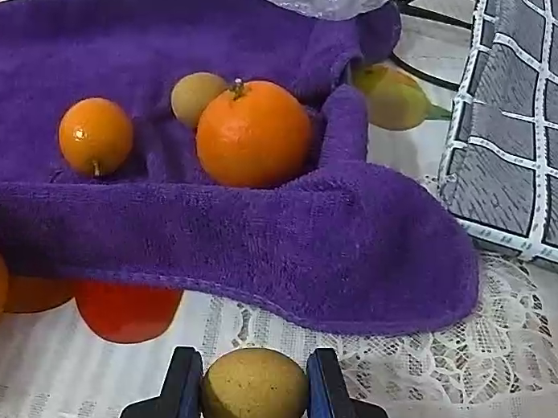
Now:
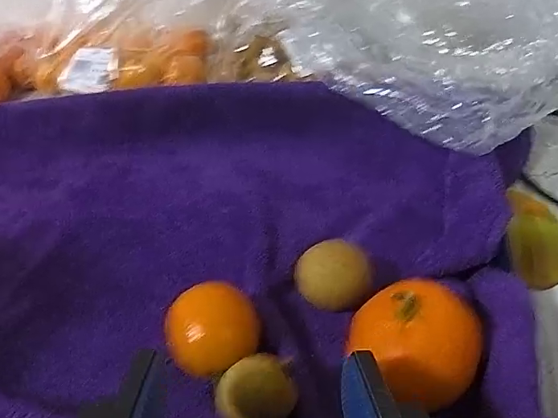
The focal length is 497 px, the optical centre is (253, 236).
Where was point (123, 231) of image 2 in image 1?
[38, 94]
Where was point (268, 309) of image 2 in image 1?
[145, 127]
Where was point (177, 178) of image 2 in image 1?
[88, 58]
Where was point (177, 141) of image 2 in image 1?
[91, 32]
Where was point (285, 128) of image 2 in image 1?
[183, 17]
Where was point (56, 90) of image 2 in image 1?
out of view
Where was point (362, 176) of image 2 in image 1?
[244, 50]
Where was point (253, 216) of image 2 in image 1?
[146, 76]
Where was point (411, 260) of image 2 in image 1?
hidden
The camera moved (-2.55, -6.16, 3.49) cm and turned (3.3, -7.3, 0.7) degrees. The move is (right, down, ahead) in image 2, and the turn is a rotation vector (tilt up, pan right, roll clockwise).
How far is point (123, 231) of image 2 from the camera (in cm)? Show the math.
In image 1: (38, 94)
Lens distortion: too large to triangulate
Depth: about 23.6 cm
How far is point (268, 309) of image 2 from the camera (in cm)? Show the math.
In image 1: (145, 127)
Lens distortion: small
Corrected for the turn = (145, 127) rotated by (-3.3, 7.3, -0.7) degrees = (210, 159)
Disparity in y = 159 - 309 = -150 px
Pixels from centre = 159 - 236 = -77 px
Depth = (focal length * move down - pixels from centre * move ahead) / disparity = (497 * (-6.16) - (-77) * 3.49) / (-150) = (-3061.52 - (-268.73)) / (-150) = -2792.79 / (-150) = 18.6 cm
